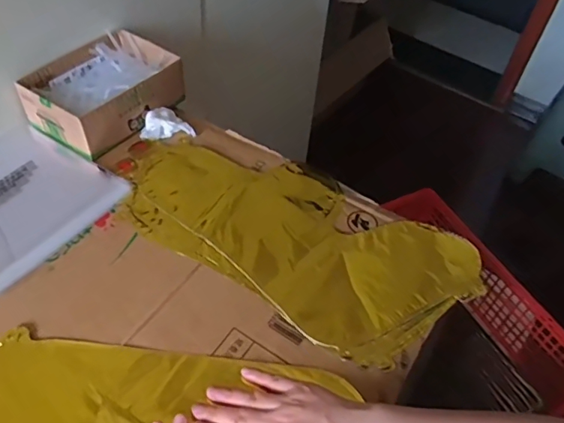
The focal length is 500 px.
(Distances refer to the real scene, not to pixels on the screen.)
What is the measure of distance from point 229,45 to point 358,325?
1132 mm

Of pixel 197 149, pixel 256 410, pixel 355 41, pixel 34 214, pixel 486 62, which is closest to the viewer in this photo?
pixel 256 410

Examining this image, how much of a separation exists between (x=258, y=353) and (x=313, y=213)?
0.642 ft

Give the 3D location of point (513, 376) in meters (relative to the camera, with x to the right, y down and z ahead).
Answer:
(0.353, 0.252, 0.770)

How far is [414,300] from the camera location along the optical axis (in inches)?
22.16

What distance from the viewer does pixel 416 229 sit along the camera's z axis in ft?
2.055

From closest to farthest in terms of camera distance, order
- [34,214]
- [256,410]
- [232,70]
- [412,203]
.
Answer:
[256,410] → [34,214] → [412,203] → [232,70]

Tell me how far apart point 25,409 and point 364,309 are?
33.7cm

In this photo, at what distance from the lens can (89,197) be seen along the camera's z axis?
62.4 cm

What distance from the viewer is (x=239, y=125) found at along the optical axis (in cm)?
157.7

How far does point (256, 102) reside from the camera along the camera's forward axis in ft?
5.062

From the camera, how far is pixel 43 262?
55.8 cm

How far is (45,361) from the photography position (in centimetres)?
47.4

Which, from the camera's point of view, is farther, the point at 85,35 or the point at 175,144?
the point at 85,35

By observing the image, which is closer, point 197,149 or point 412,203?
point 197,149

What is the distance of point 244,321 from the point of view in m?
0.526

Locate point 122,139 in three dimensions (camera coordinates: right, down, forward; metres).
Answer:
(-0.215, -0.097, 0.682)

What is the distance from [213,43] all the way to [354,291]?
3.607 feet

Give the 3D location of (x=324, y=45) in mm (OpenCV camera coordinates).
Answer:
(119, -466, 1415)

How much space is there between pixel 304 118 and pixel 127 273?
1.087 m

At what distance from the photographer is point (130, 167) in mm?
660

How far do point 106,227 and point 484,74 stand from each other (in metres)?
2.543

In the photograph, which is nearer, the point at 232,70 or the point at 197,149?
the point at 197,149
